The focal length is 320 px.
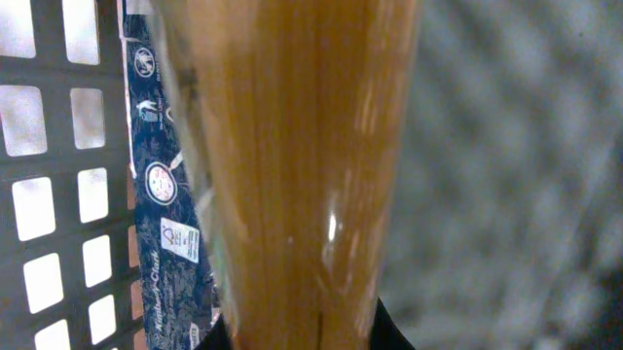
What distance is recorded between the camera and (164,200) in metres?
0.14

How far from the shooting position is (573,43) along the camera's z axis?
12.1 cm

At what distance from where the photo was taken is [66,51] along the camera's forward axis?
12.9cm

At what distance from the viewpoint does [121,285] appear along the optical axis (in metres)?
0.17

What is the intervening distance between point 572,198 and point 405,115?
80 millimetres

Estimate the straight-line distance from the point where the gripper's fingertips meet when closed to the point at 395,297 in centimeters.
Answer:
9.8

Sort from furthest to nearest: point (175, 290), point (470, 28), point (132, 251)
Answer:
point (132, 251) → point (175, 290) → point (470, 28)

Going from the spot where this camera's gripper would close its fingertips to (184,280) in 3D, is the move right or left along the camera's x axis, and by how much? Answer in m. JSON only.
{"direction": "left", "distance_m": 0.059}

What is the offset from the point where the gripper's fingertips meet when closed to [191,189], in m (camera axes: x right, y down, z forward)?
(-0.051, -0.028, 0.039)

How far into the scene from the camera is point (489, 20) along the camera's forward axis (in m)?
0.13

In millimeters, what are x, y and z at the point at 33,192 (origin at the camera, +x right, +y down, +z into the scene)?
(-115, 7, 129)

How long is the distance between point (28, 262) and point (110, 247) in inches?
1.31

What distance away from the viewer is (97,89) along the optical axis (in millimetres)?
142

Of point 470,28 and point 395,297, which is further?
point 395,297

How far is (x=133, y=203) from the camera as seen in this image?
167 mm

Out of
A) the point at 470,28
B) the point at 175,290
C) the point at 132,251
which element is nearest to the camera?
the point at 470,28

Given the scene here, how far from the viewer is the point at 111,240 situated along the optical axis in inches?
6.36

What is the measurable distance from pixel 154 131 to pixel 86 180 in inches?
1.71

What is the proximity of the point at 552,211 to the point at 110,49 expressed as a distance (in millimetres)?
211

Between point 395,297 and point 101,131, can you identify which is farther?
point 395,297

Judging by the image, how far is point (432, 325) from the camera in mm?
171

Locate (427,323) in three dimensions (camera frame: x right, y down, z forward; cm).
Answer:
(6.3, 8.1, 17.1)

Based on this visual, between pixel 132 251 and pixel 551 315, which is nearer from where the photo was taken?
pixel 551 315

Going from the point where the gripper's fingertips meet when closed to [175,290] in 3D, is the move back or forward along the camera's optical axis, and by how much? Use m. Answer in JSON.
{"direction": "forward", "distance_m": 0.056}

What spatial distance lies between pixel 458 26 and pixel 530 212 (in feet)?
0.29

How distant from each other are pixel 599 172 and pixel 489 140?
4.4 cm

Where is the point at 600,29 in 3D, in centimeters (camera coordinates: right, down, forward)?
(10.8, -5.5, 11.8)
